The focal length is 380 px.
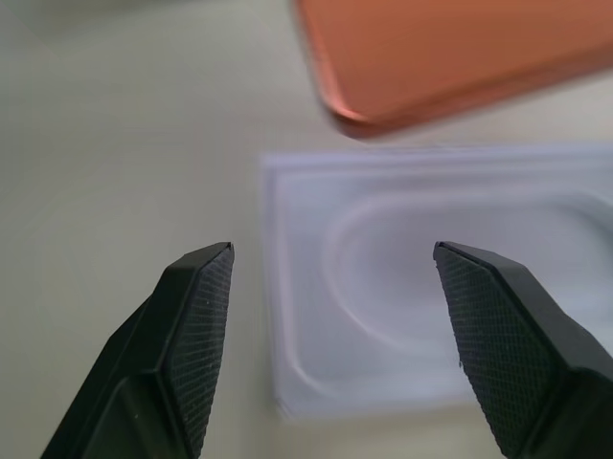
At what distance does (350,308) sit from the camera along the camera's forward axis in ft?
0.452

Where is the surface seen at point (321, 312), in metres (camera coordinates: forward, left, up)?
(0.136, -0.007, -0.030)

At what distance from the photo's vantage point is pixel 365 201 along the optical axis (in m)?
0.162

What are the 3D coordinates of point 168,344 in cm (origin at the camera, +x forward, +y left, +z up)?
(6.0, 2.1, -1.8)

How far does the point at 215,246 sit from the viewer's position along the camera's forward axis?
0.096 metres

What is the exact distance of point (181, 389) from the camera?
0.062 meters

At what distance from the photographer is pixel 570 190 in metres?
0.173

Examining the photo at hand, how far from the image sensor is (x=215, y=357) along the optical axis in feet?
0.266

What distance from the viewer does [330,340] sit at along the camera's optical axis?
131 mm

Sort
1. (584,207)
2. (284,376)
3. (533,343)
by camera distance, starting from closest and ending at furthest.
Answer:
(533,343)
(284,376)
(584,207)

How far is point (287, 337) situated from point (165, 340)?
0.238ft

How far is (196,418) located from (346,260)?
0.090m

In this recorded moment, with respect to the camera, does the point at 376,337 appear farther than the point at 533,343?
Yes

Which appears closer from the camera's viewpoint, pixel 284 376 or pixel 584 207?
pixel 284 376

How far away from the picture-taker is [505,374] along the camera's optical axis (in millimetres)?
68

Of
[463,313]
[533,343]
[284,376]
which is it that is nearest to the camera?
[533,343]

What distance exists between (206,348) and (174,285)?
0.57 inches

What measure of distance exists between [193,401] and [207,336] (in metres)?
0.013

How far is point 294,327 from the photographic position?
13.1 cm

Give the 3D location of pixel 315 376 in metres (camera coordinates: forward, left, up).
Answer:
(0.123, -0.005, -0.048)

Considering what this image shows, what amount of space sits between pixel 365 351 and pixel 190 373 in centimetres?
7.8

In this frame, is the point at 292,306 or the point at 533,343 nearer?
the point at 533,343

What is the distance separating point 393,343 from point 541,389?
0.074 meters
